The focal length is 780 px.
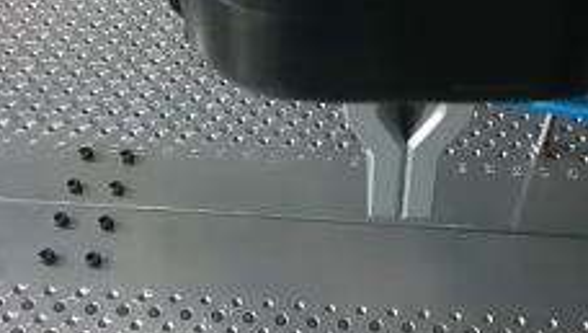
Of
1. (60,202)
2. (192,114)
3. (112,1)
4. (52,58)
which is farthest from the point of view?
(112,1)

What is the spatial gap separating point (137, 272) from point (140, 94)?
0.549ft

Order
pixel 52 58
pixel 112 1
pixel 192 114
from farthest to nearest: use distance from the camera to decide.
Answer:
pixel 112 1 > pixel 52 58 > pixel 192 114

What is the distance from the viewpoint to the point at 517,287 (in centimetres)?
50.4

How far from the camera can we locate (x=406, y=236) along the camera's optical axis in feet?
1.748

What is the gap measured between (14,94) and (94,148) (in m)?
0.093

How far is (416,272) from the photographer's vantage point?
51.4 cm

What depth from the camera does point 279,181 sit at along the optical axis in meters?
0.566

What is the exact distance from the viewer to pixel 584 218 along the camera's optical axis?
0.538 m

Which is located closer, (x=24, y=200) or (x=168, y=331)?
(x=168, y=331)

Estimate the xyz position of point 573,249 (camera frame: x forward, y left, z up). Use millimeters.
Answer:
(521, -189, -56)

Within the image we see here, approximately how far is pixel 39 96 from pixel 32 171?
0.077 m

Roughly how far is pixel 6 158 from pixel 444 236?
1.057 feet

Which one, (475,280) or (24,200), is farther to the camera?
(24,200)

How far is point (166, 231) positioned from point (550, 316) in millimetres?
260

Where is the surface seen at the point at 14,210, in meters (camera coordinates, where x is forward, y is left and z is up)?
(0.557, 0.193, -0.030)

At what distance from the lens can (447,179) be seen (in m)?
0.564

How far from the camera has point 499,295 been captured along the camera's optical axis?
1.642ft

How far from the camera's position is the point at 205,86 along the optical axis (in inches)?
24.92

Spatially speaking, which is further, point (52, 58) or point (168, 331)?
point (52, 58)

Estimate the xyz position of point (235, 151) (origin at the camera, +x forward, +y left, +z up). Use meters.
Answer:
(0.587, 0.043, 0.012)

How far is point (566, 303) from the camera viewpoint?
1.624 ft

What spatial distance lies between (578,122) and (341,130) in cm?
18.5
